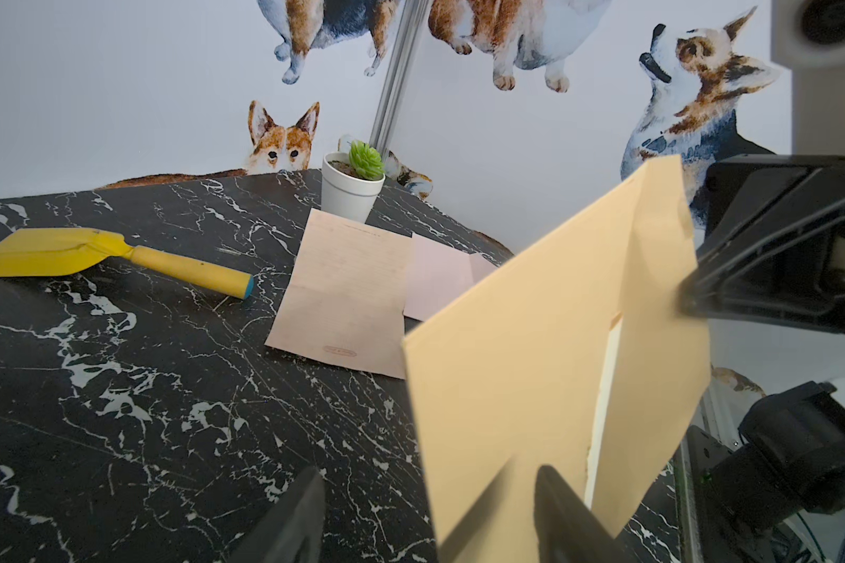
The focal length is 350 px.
Question: Turn this picture upside down. Is the brown envelope located at <514, 344> then on the right or left of the yellow shovel located at <53, 250>? Return JSON.
Answer: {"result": "left"}

Question: To bring the yellow shovel located at <53, 250> toward the brown envelope located at <514, 344>, should the gripper drag it leftward in the image? Return JSON.
Answer: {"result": "no"}

Question: If a torch held at the camera lights two identical objects, which ends up lit more weakly, the yellow shovel located at <53, 250> or the brown envelope located at <514, 344>? Return JSON.
Answer: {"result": "the yellow shovel"}

Question: Which wording, closer to or farther from, turns 'the brown envelope located at <514, 344> is ___ the lens than the yellow shovel located at <53, 250>' into a correct statement? Return JSON.
Answer: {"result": "closer to"}

